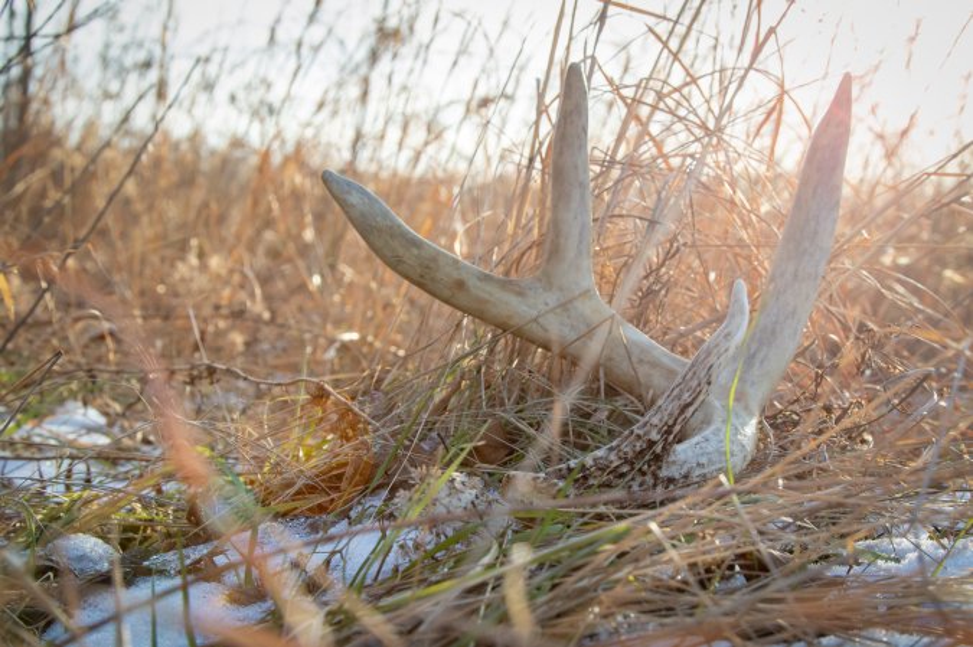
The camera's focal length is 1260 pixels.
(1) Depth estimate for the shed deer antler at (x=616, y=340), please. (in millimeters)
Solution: 758
